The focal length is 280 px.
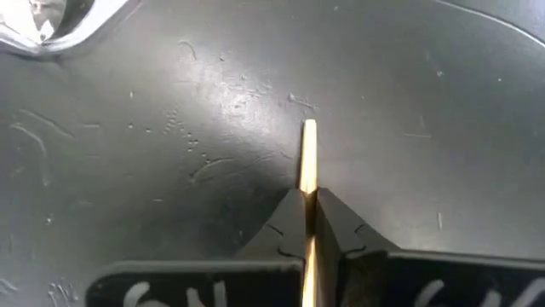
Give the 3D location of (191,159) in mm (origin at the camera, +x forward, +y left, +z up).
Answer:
(109, 33, -2)

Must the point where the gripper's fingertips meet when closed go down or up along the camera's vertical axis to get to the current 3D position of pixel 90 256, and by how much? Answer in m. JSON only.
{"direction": "down", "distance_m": 0.019}

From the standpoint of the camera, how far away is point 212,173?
11.0 centimetres

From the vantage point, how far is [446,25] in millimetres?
130

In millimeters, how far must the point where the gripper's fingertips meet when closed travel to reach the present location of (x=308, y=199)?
3

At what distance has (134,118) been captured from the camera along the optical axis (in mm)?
106

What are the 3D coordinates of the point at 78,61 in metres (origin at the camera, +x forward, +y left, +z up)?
(0.104, 0.075, 0.035)

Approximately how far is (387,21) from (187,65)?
0.297 ft

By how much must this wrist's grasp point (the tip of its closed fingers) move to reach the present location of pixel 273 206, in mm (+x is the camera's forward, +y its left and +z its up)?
(5, 11, -3)

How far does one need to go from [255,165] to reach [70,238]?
0.242 feet

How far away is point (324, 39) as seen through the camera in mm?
120

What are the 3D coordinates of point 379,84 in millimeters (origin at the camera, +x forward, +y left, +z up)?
(123, -46, 31)

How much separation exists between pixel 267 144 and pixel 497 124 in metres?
0.113

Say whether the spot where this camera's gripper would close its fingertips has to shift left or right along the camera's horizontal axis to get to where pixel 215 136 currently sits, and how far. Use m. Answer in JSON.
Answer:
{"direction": "left", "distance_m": 0.035}

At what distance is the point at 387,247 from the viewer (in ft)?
0.206

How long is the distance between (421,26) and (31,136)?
0.551ft

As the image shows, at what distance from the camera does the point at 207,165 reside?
110 millimetres

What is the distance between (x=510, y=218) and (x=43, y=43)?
0.214 meters

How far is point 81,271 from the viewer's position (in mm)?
101

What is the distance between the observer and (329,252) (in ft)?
0.245

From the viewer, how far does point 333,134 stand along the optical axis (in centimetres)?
11.9

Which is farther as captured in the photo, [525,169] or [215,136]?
[525,169]

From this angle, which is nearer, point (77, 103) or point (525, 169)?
point (77, 103)

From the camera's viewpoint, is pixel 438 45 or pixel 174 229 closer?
pixel 174 229

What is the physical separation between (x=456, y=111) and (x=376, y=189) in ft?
0.180
